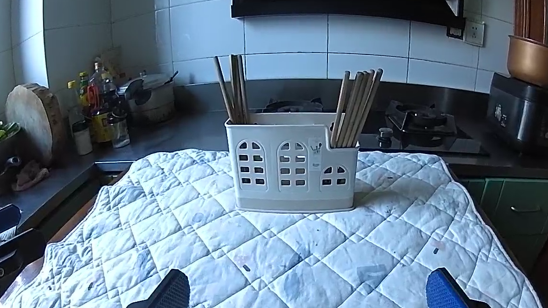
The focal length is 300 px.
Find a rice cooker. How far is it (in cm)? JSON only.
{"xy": [148, 95], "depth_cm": 93.9}
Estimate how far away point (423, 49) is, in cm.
104.2
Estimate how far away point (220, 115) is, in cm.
109.0
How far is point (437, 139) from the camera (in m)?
0.846
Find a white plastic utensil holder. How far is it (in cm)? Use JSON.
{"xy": [286, 169], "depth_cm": 43.6}
